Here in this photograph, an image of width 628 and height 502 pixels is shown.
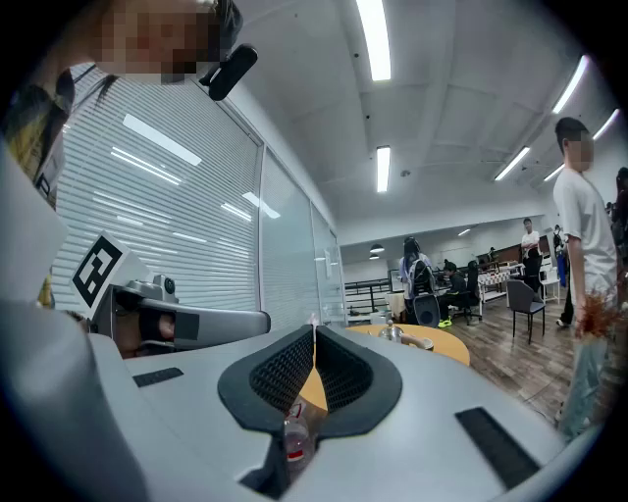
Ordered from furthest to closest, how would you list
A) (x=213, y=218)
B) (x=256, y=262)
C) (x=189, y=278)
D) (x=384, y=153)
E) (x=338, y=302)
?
(x=338, y=302)
(x=384, y=153)
(x=256, y=262)
(x=213, y=218)
(x=189, y=278)

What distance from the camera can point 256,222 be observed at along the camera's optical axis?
961 mm

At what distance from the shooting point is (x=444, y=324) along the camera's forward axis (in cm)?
218.5

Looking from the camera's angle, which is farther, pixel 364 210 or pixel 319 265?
pixel 364 210

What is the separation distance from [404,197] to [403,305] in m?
3.034

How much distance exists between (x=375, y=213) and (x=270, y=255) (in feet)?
12.317

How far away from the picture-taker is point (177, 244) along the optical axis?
477mm

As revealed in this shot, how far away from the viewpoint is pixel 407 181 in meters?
3.572

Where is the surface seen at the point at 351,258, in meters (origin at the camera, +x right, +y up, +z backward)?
(1.577, -0.273, -6.320)

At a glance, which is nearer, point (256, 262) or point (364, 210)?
point (256, 262)

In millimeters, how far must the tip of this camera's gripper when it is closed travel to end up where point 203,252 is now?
704

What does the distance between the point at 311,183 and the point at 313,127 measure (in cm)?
103.4

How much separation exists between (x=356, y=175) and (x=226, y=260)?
359.4 cm

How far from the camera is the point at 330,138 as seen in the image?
93.60 inches

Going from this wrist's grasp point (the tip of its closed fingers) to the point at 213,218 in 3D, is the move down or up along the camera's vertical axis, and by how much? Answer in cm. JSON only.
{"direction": "up", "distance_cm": 22.7}

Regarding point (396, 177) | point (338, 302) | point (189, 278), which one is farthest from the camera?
point (396, 177)

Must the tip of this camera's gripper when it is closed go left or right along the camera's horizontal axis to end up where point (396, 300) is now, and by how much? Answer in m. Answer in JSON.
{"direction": "right", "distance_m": 1.572}

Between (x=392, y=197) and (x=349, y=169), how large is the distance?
1.642 metres

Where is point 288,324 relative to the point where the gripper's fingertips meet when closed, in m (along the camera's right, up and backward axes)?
(-0.204, -0.523, -1.001)

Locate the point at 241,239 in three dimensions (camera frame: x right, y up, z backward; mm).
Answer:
(-442, 74, -836)

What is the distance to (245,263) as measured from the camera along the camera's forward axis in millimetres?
841

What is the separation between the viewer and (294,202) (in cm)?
162.9

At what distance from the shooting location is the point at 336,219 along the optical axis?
169.29 inches

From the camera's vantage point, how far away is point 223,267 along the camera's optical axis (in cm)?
68.3

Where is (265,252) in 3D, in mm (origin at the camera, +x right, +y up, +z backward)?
(-345, -3, -992)

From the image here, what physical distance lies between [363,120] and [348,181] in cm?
162.1
